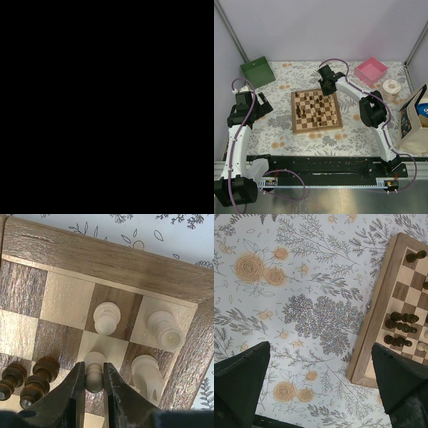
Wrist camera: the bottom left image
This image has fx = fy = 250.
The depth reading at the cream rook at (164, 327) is 129 mm.
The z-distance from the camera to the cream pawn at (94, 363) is 149 mm.
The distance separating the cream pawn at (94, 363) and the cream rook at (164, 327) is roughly 47 mm.
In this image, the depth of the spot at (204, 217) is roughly 162 mm.
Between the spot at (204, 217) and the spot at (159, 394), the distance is 114 mm.
